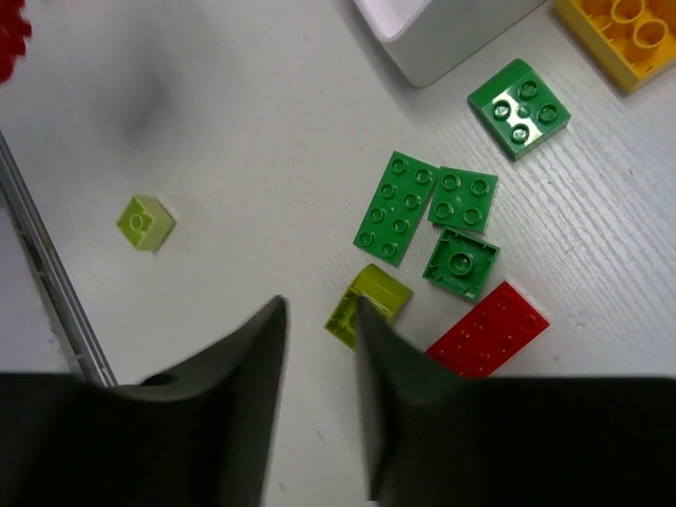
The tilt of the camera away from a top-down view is 23°.
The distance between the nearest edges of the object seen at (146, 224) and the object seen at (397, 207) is 15.4 centimetres.
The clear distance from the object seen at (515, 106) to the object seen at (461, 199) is 1.2 centimetres.
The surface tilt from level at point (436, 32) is 87°.
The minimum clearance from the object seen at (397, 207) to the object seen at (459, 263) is 1.6 centimetres.
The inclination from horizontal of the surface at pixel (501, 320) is 2°.
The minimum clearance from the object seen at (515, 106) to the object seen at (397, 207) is 3.5 centimetres.
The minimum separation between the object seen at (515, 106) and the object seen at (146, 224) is 23.0 centimetres.
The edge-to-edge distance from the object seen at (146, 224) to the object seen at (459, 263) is 20.1 centimetres.
